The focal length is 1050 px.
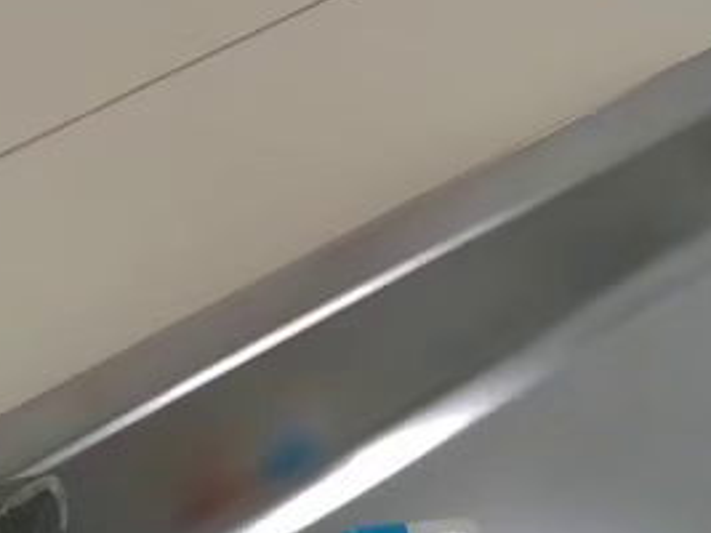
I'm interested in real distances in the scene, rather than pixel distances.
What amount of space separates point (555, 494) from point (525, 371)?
0.076 ft

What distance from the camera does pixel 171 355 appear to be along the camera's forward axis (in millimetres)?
158

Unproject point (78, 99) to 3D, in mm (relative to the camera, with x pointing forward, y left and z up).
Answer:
(231, 59, 35)

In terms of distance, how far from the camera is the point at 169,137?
0.733 ft

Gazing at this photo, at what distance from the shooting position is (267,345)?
0.517 ft

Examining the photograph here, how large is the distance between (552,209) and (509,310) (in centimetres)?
1.8

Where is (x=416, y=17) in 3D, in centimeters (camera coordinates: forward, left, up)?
(24.6, -1.4, 5.5)

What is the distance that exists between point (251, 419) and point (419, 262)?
1.43 inches

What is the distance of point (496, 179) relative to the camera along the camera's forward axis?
180 mm

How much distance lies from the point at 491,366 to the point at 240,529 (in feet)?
0.168

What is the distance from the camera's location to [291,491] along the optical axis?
6.52 inches

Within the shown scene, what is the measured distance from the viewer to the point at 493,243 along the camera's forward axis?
6.81 inches

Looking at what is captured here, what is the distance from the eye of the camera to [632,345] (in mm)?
188

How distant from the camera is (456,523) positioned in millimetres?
166

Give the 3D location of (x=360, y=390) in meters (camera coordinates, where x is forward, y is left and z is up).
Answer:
(0.167, -0.001, -0.020)

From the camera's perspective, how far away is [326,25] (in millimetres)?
245

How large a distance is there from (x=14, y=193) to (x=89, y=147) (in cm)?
1.8

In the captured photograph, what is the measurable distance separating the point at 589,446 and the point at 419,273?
42 millimetres
